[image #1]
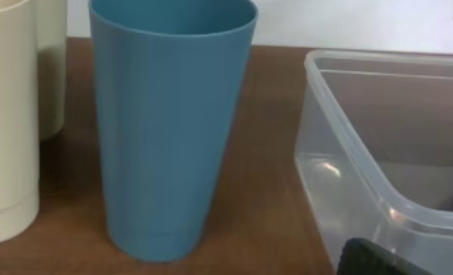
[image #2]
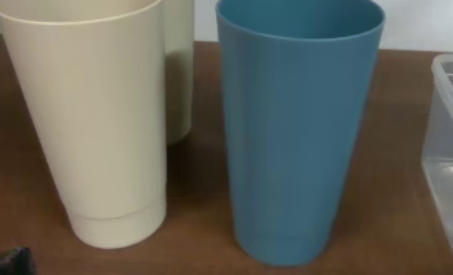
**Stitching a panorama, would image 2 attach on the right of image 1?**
No.

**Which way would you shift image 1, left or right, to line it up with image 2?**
Right.

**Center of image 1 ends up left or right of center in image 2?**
Right.

